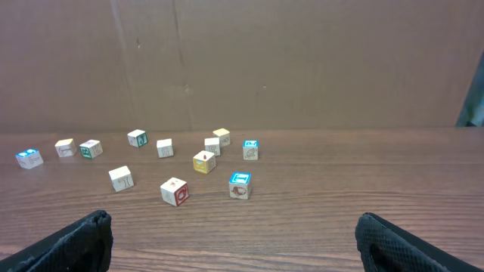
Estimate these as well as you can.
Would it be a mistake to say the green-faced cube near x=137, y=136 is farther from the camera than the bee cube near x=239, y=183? no
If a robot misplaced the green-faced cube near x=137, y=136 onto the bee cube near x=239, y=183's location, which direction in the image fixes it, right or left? left
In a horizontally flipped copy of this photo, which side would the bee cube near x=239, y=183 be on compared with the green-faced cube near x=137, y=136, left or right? left
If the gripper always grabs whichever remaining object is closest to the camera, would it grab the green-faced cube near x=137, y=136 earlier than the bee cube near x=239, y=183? no
